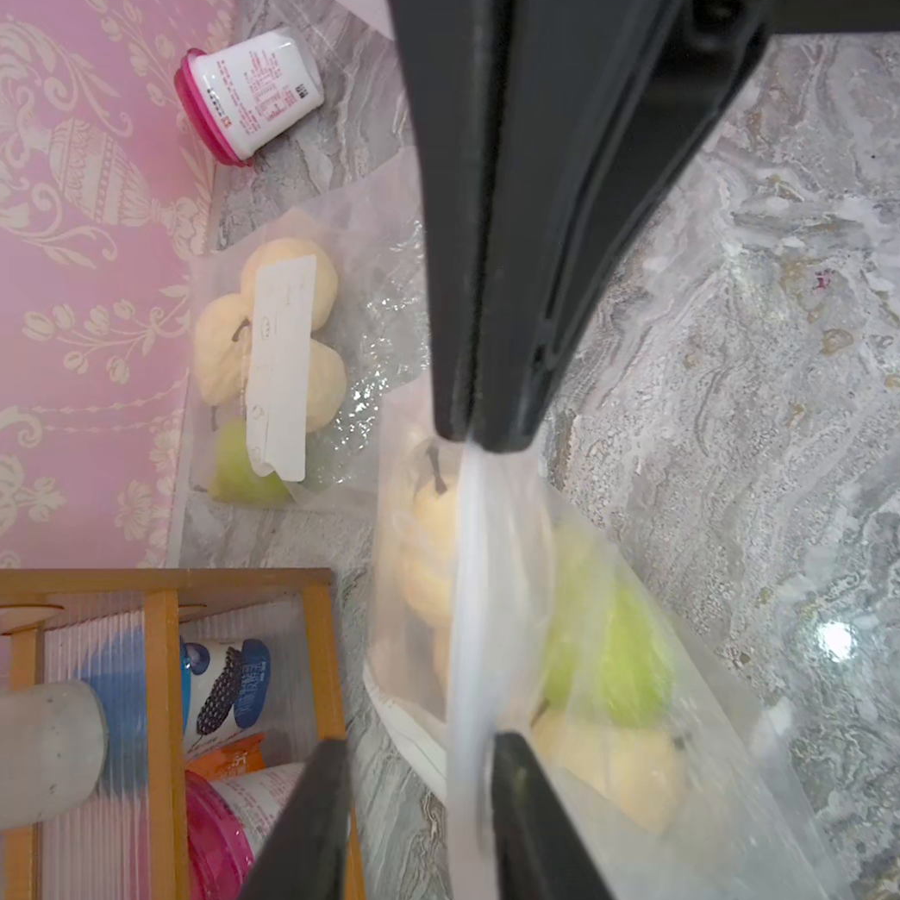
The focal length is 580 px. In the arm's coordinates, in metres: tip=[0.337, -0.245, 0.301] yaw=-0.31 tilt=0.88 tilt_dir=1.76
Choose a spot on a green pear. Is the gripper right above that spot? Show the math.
Green pear: at (234, 469)
Spot straight below the gripper: (436, 755)
Gap right in the picture: about -0.280 m
Gap up in the picture: about 0.114 m
Picture right, in the arm's axes = (cos(yaw), sin(yaw)) = (cos(-0.31), sin(-0.31)) = (0.952, -0.305)
Picture up, in the arm's axes = (-sin(yaw), cos(yaw)) = (0.305, 0.952)
Move = gap right * picture right + gap up * picture up = -0.280 * (0.952, -0.305) + 0.114 * (0.305, 0.952) = (-0.232, 0.194) m
Target = tip + move = (0.337, -0.245) + (-0.232, 0.194) = (0.105, -0.051) m
Length of the move = sqrt((-0.232)^2 + 0.194^2) = 0.302 m
Lined up (within 0.02 m)? 0.302 >= 0.02, so no
